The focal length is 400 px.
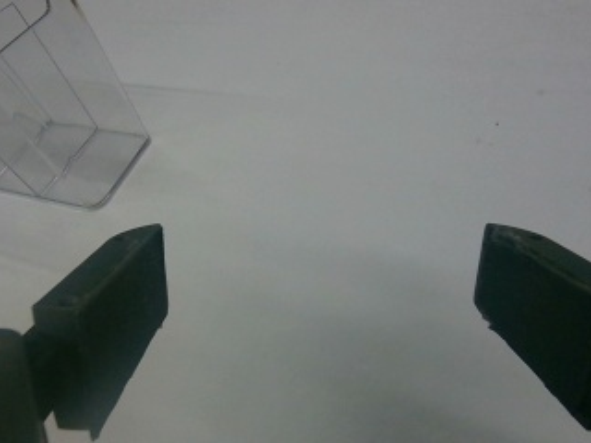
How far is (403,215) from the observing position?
0.189 meters

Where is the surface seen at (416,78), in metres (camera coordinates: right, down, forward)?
(0.074, -0.088, 0.248)

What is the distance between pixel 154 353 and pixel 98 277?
0.352 feet

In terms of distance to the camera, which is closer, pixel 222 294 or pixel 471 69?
pixel 222 294

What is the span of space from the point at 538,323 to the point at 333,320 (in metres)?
0.093

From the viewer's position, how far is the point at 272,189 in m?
0.210

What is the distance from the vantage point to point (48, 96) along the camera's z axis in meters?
0.169

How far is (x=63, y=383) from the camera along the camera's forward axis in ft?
0.211

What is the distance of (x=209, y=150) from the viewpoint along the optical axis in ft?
0.773

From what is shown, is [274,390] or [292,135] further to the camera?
[292,135]

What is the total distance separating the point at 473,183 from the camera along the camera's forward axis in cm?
19.5

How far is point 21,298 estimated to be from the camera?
19.0cm

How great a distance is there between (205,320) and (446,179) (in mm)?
131

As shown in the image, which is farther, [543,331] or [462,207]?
[462,207]

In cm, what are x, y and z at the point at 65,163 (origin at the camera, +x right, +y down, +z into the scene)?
(-11.4, -2.9, 19.5)

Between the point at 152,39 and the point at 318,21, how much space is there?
0.455 ft

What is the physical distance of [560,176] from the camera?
0.625 feet

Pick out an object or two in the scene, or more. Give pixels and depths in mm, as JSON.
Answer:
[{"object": "container", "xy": [23, 120], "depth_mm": 164}]
